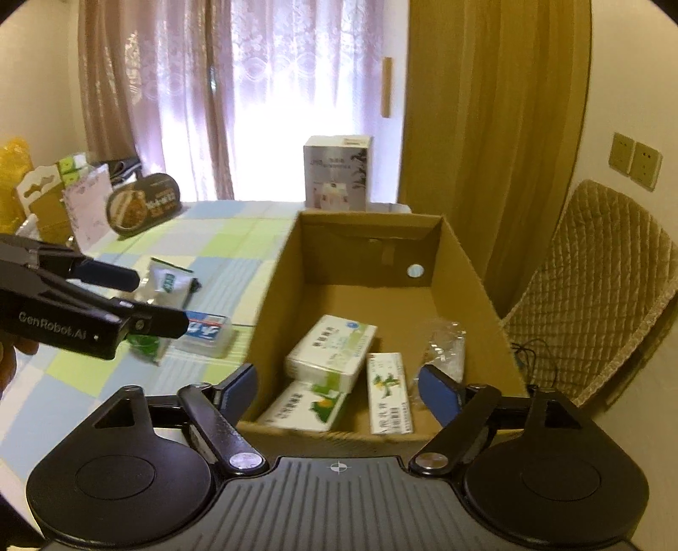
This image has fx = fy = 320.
the cardboard box at [328, 358] width, estimated:
7.3 centimetres.
measured depth of the cardboard box at [328, 358]:
32.2 centimetres.
